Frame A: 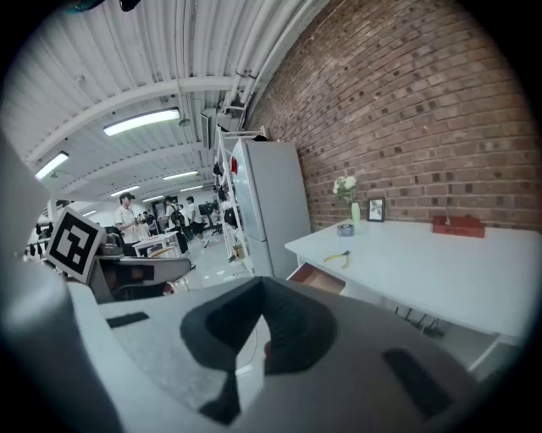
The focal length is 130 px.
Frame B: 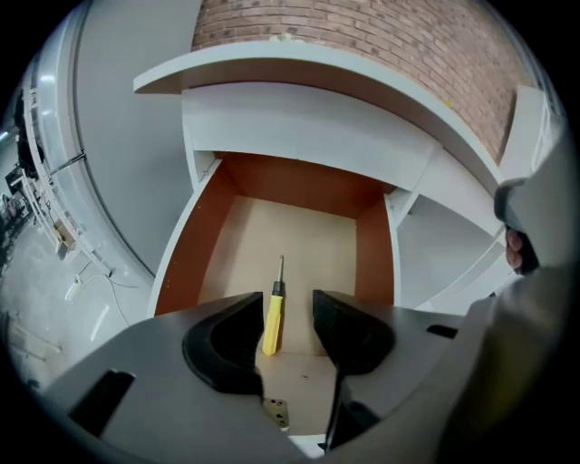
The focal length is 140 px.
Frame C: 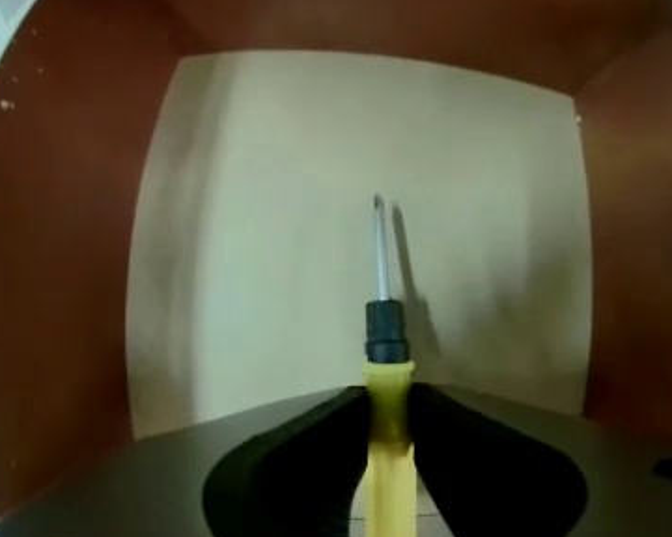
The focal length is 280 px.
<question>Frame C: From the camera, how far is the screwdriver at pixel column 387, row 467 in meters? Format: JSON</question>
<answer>{"result_m": 0.10}</answer>
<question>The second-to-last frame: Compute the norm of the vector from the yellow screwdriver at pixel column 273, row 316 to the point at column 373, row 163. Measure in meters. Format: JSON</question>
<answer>{"result_m": 0.24}</answer>
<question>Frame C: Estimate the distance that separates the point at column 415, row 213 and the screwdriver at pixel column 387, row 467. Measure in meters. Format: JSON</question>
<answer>{"result_m": 0.12}</answer>
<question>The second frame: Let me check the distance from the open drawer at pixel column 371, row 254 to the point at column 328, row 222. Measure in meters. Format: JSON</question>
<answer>{"result_m": 0.11}</answer>
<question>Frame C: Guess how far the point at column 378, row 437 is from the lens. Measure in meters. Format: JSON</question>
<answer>{"result_m": 0.10}</answer>
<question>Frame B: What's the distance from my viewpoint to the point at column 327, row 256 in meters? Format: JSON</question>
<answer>{"result_m": 0.25}</answer>
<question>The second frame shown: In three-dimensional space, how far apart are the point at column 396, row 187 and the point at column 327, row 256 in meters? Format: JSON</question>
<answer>{"result_m": 0.17}</answer>
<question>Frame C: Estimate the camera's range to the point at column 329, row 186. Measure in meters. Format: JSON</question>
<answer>{"result_m": 0.14}</answer>
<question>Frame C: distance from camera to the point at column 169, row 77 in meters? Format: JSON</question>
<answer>{"result_m": 0.15}</answer>
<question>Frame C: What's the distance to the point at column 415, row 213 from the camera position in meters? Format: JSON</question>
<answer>{"result_m": 0.14}</answer>
